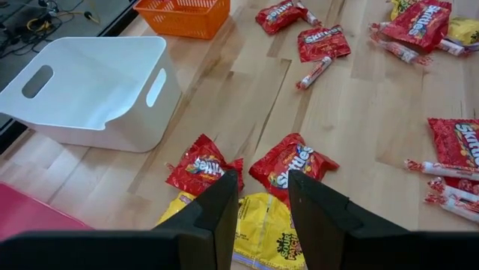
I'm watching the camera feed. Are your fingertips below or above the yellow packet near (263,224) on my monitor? above
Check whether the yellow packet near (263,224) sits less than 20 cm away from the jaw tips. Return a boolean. true
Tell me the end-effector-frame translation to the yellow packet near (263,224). right: 1.1 cm, down: 10.4 cm and forward: 9.6 cm
